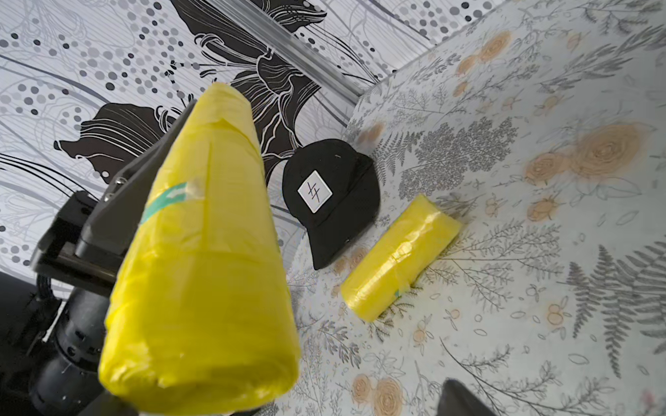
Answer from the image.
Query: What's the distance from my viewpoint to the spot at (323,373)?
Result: 426 mm.
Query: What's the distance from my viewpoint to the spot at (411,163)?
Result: 478 mm.
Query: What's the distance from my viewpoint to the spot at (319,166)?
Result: 551 mm.
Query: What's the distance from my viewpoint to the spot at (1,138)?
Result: 477 mm.
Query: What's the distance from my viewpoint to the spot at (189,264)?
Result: 84 mm.
